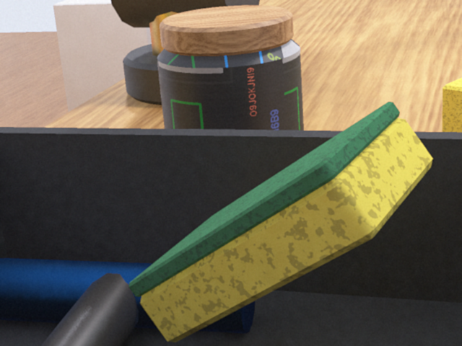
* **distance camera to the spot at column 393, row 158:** 0.262 meters
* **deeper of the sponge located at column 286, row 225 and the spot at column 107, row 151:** The spot at column 107, row 151
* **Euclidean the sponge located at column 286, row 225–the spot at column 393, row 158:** 0.043 meters
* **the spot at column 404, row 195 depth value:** 0.257 meters
